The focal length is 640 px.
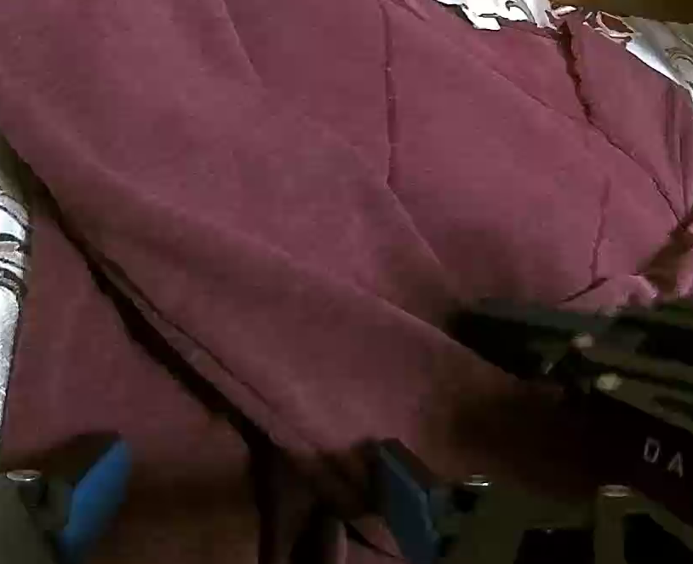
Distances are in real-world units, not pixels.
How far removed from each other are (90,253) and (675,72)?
17.99 inches

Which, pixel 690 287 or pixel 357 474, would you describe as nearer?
pixel 357 474

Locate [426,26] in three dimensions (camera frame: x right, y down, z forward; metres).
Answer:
(0.041, -0.119, 0.283)

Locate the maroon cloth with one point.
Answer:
(259, 156)

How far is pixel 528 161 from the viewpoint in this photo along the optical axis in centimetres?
28.2

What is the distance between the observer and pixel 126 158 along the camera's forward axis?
16.2cm

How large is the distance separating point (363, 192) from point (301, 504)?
9.9 cm

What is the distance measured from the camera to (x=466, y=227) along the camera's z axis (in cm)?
24.4

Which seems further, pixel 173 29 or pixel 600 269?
pixel 600 269

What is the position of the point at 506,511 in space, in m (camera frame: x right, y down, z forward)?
(0.026, 0.035, 0.093)

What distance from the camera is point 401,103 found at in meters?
0.251

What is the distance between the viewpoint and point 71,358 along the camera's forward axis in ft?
0.465

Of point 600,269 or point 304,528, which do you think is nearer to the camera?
point 304,528

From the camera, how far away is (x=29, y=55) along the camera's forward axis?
0.154 meters

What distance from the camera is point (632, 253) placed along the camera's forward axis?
0.304 m

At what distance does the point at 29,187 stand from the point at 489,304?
15.0 centimetres

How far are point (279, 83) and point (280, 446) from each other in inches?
5.14

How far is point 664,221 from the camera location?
1.094ft
